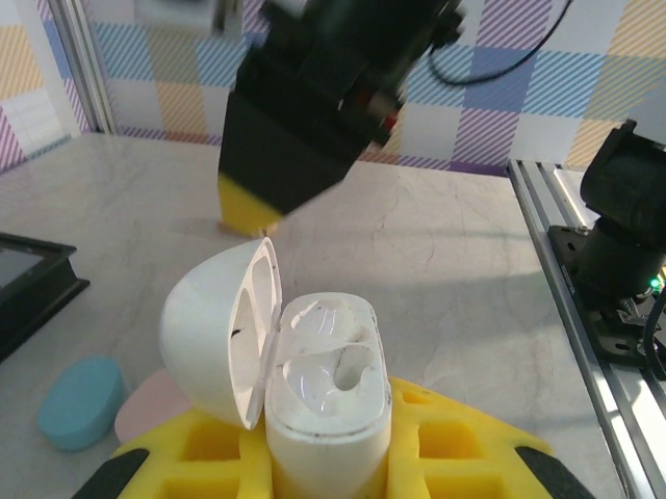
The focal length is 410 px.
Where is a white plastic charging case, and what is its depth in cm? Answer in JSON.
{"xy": [308, 364], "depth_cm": 7.0}
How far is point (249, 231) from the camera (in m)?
0.207
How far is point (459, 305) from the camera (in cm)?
37.6
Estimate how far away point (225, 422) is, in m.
0.064
